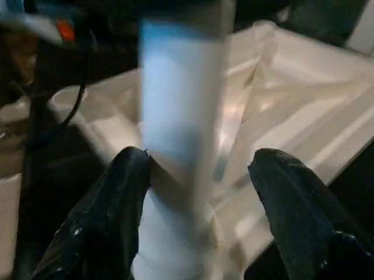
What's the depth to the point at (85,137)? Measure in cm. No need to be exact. Roughly 32 cm from the viewpoint.
